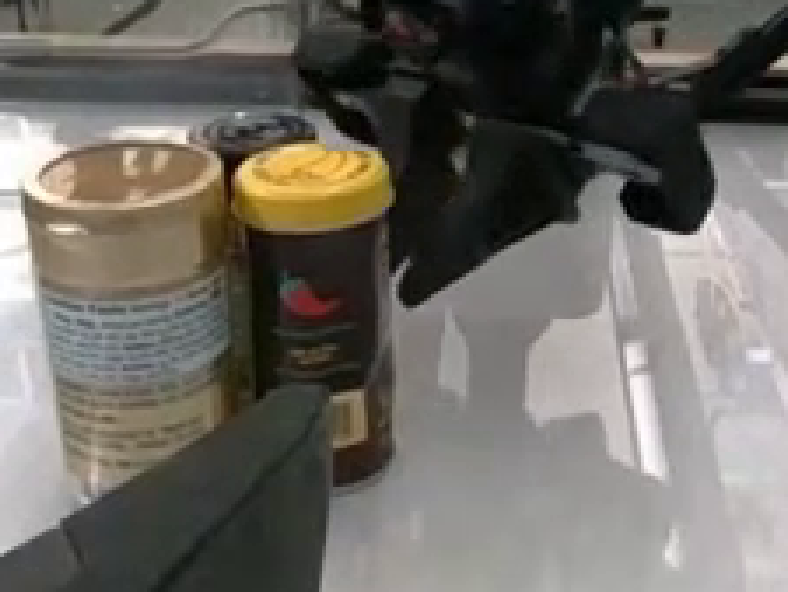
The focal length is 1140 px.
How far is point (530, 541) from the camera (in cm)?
36.4
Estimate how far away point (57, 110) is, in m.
0.730
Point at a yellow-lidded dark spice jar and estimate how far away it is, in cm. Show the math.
Position in the image: (309, 187)
Edges: (255, 316), (388, 314)
Size in the image = sqrt((388 - 255)^2 + (316 - 314)^2) = 133 px
Actual size ≈ 4.2 cm
Distance from the camera = focal length * actual size / size in the image = 1140 * 4.2 / 133 = 36.0 cm
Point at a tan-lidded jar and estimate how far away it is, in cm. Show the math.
Position in the image: (124, 201)
Edges: (43, 327), (224, 303)
Size in the image = sqrt((224 - 43)^2 + (327 - 303)^2) = 183 px
Actual size ≈ 5.2 cm
Distance from the camera = focal length * actual size / size in the image = 1140 * 5.2 / 183 = 32.4 cm
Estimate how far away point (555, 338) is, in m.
0.485
